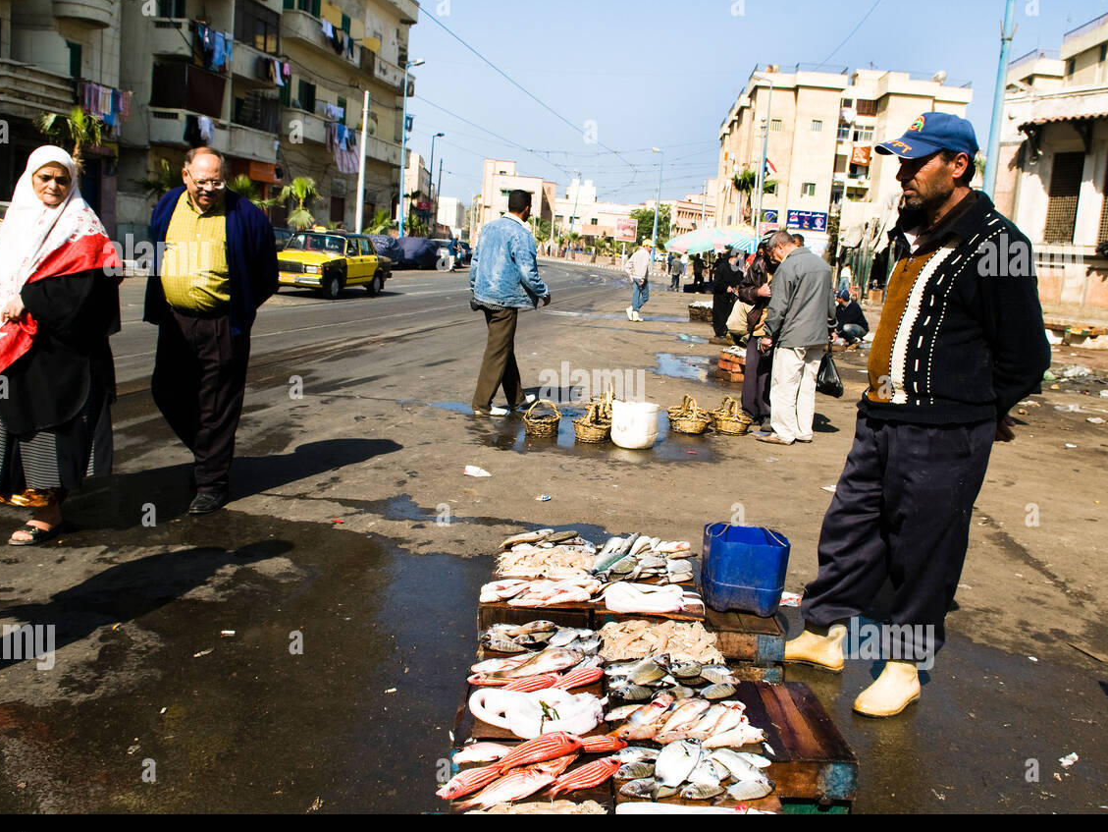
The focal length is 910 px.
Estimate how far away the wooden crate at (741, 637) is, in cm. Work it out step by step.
Endpoints: (705, 626), (785, 631)
Real size: about 33.1 cm
Size in the image = sqrt((785 - 705)^2 + (631 - 626)^2) = 80 px
Distance from the camera = focal length * real size / size in the image = 910 * 33.1 / 80 = 376.5 cm
